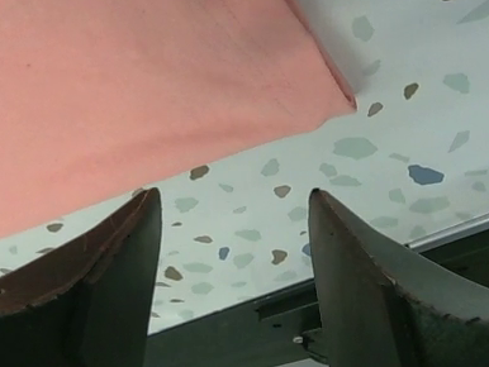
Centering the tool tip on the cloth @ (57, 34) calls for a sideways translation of 66 mm to the left.
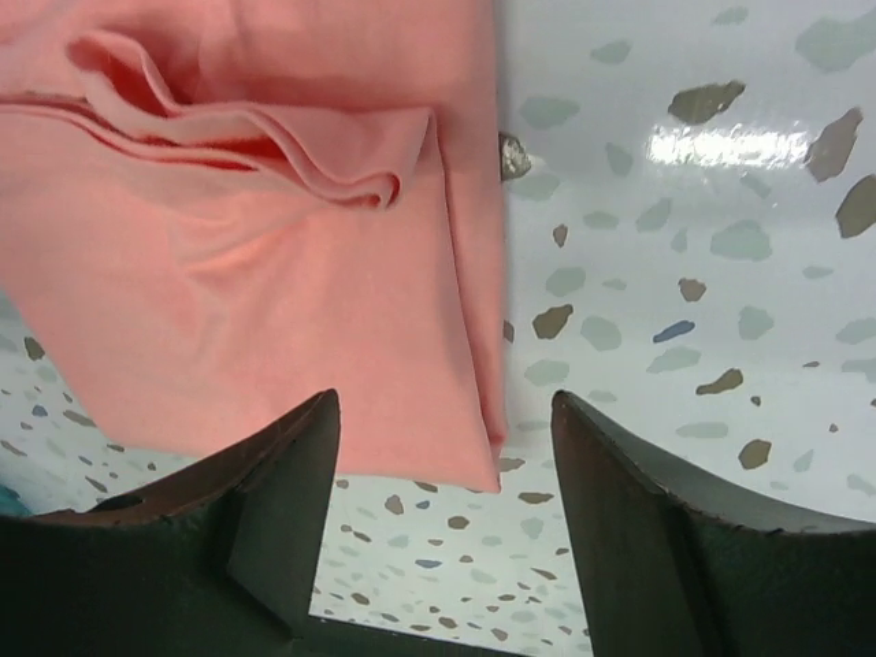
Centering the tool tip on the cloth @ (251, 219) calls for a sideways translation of 70 mm to the left.
